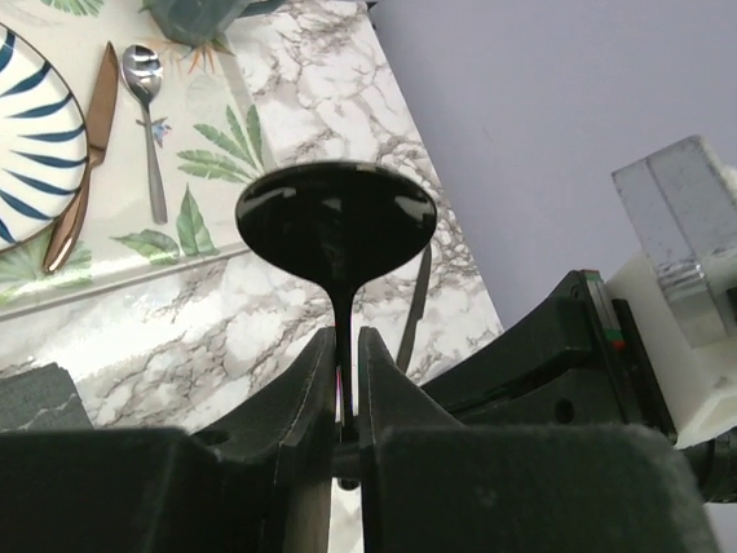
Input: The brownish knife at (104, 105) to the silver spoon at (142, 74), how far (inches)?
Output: approx. 1.9 in
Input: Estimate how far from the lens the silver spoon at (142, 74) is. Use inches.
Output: approx. 17.7 in
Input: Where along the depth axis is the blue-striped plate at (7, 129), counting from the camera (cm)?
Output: approx. 37.2 cm
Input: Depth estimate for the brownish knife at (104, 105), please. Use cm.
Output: approx. 42.8 cm
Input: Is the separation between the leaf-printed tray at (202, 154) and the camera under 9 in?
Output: nope
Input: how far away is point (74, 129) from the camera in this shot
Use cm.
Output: approx. 40.0 cm
